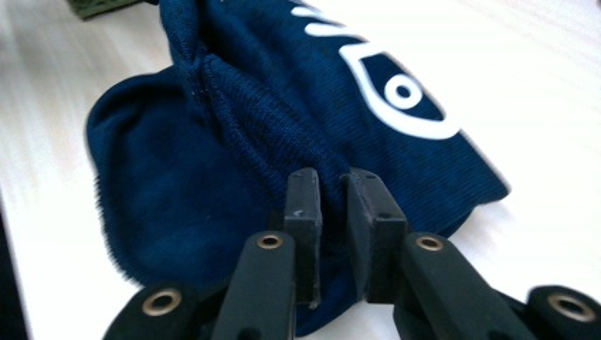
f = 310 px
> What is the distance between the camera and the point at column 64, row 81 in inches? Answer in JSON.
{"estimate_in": 9.8}
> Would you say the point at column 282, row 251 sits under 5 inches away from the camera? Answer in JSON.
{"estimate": true}
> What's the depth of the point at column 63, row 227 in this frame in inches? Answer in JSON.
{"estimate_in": 7.1}
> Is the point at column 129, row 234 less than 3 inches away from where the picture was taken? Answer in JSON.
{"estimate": false}
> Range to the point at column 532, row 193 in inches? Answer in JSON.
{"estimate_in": 7.2}
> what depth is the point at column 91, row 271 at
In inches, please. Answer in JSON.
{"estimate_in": 6.5}
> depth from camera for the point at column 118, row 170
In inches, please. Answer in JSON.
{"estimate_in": 6.9}
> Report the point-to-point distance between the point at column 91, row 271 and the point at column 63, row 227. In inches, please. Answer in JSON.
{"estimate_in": 1.5}
